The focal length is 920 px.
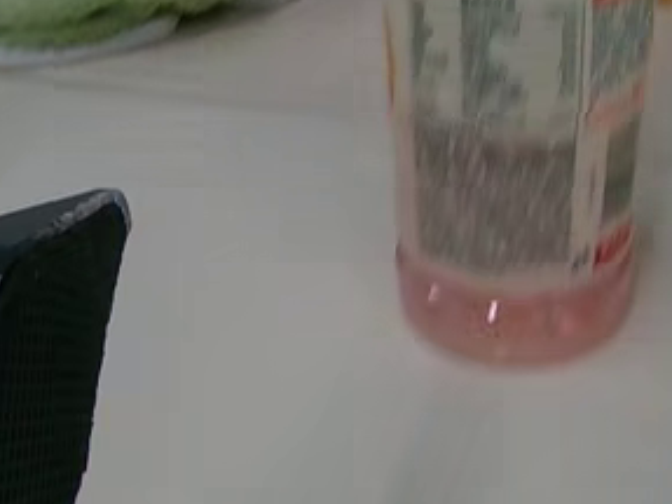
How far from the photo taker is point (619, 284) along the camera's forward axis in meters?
0.23

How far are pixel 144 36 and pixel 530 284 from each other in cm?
24.2

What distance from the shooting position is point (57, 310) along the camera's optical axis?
82 millimetres

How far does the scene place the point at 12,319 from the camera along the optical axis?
0.07m

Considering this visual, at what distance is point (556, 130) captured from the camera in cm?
20.0

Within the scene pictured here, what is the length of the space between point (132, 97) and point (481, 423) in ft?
0.69

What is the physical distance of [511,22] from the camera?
0.612 ft

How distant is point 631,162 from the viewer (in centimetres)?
21.4

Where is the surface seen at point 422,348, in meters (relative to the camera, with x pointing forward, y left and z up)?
(0.237, -0.022, -0.024)

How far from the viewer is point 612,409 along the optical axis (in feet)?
0.70

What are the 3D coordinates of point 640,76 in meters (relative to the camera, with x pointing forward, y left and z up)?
(0.200, -0.068, 0.039)

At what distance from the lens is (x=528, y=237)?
21.7 cm

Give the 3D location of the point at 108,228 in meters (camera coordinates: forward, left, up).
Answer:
(0.099, 0.024, 0.003)

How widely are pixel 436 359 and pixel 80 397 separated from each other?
15.3 cm

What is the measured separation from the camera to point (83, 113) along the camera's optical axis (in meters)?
0.35
